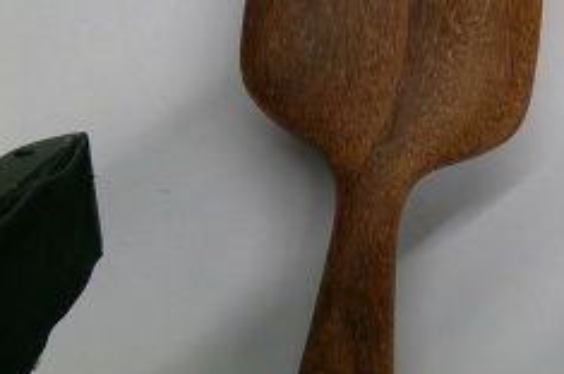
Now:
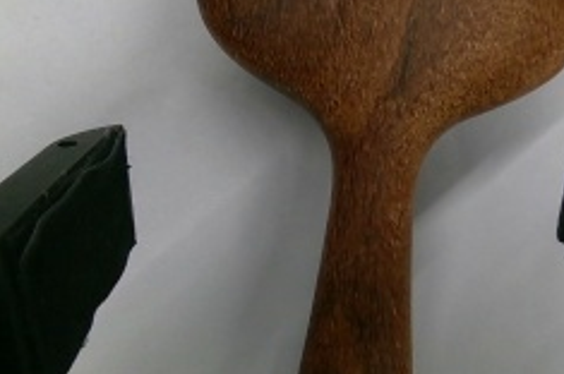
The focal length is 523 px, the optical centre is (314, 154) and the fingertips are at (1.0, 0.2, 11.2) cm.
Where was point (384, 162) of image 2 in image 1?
[376, 193]
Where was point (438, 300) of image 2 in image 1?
[419, 331]
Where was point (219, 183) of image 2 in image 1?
[241, 218]
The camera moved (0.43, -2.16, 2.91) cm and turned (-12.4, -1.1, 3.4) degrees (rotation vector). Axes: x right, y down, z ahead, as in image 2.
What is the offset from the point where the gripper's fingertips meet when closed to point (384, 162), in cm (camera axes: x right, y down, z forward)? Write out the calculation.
Same point in image 1: (376, 193)
Lens distortion: small
Corrected for the turn = (376, 193) rotated by (12.4, 1.1, -3.4) degrees = (386, 75)
Disparity in y = 75 - 162 = -87 px
Pixels from centre = 75 - 154 = -79 px
Depth = (focal length * move down - pixels from centre * move ahead) / disparity = (523 * (-2.16) - (-79) * 2.91) / (-87) = (-1129.68 - (-229.89)) / (-87) = -899.79 / (-87) = 10.3 cm
Right of the camera = (x - centre x) * depth / focal length = (384 - 314) * 10.3 / 523 = 1.4 cm
Down from the camera = (y - centre y) * depth / focal length = (162 - 154) * 10.3 / 523 = 0.2 cm
From the fingertips = (right, down, depth) - fingertips = (1.4, 0.2, 10.3) - (1.0, 0.2, 11.2) = (0.4, 0.0, -0.9) cm
Between the fingers? yes
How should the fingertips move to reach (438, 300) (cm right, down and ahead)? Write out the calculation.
Same point in image 1: (419, 331)
Lens distortion: small
Corrected for the turn = (419, 331) rotated by (12.4, 1.1, -3.4) degrees = (431, 206)
Disparity in y = 206 - 300 = -94 px
Pixels from centre = 206 - 154 = 52 px
Depth = (focal length * move down - pixels from centre * move ahead) / disparity = (523 * (-2.16) - 52 * 2.91) / (-94) = (-1129.68 - 151.32) / (-94) = -1281 / (-94) = 13.6 cm
Right of the camera = (x - centre x) * depth / focal length = (438 - 314) * 13.6 / 523 = 3.2 cm
Down from the camera = (y - centre y) * depth / focal length = (300 - 154) * 13.6 / 523 = 3.8 cm
From the fingertips = (right, down, depth) - fingertips = (3.2, 3.8, 13.6) - (1.0, 0.2, 11.2) = (2.2, 3.6, 2.4) cm
Between the fingers? no
